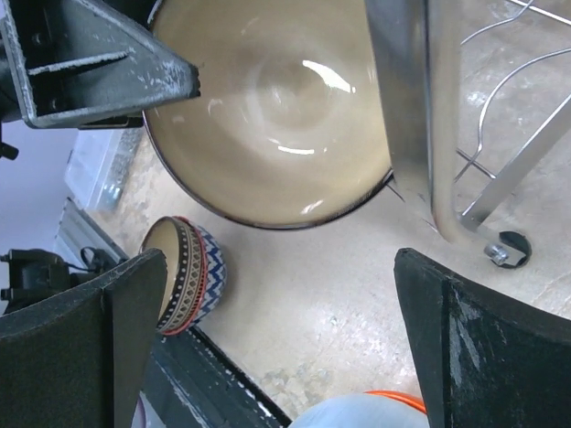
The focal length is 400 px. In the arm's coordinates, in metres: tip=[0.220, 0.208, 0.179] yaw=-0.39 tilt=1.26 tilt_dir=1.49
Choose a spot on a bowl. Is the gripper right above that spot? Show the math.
Bowl: pixel (189, 247)
Spot straight below the gripper: (454, 280)
Offset right in the image ≈ -0.204 m
Offset up in the image ≈ 0.037 m
Image right, in the arm's axes = (cos(yaw), sin(yaw)) = (cos(-0.39), sin(-0.39)) = (0.925, -0.380)
Image up, in the arm's axes = (-sin(yaw), cos(yaw)) = (0.380, 0.925)
Move = offset right * image right + offset up * image up = -0.204 * (0.925, -0.380) + 0.037 * (0.380, 0.925) = (-0.175, 0.112) m
Target = tip + move = (0.220, 0.208) + (-0.175, 0.112) = (0.045, 0.320) m
Distance to move = sqrt((-0.175)^2 + 0.112^2) = 0.208 m
Lined up (within 0.02 m)? 0.208 >= 0.02, so no
